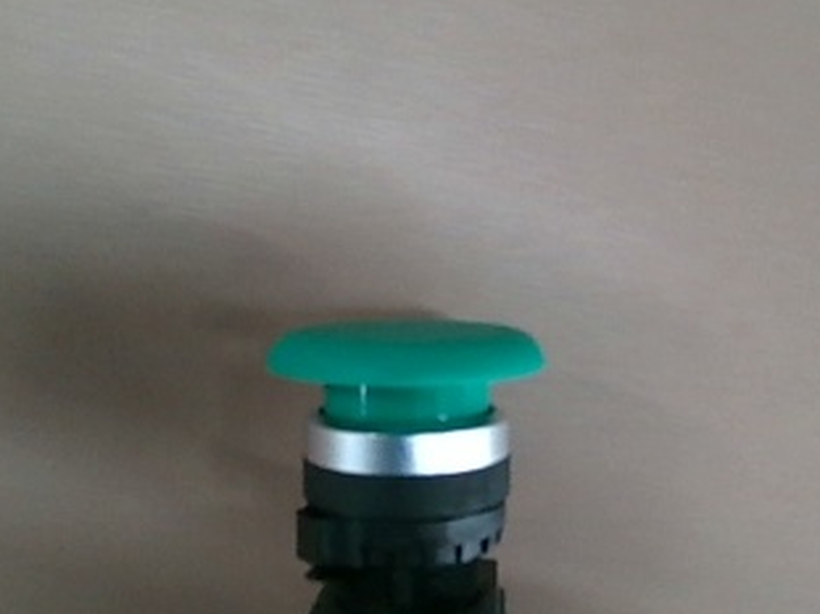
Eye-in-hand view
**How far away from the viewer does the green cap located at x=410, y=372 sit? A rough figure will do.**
about 14 centimeters

